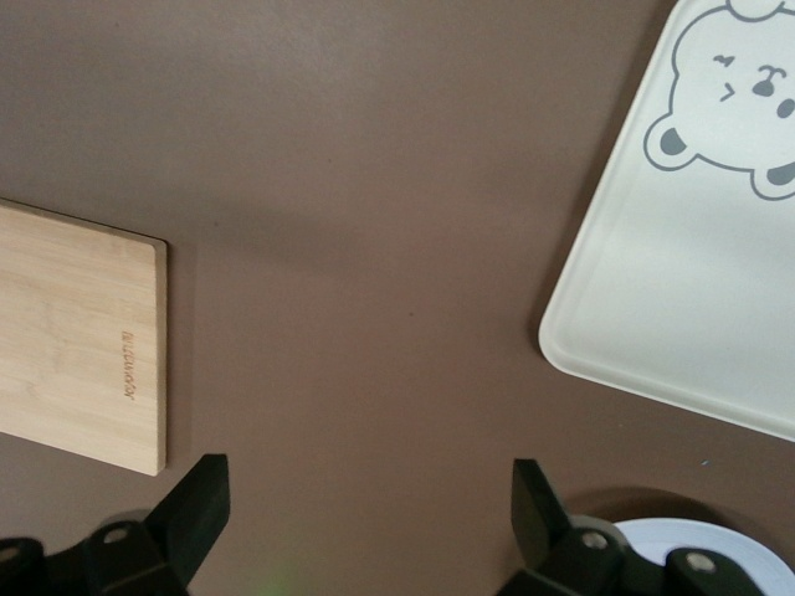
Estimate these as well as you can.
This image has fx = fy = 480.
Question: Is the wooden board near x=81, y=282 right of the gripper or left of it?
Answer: Left for the wooden board.

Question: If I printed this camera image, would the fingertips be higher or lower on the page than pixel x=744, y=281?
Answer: The fingertips are lower in the camera image.

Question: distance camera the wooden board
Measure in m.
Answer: It's roughly 0.397 m from the lens.

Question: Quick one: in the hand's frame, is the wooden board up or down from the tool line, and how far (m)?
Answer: Looks like 0.059 m up.

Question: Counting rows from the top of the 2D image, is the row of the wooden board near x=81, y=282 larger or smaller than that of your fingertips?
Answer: The row number is smaller for the wooden board near x=81, y=282.

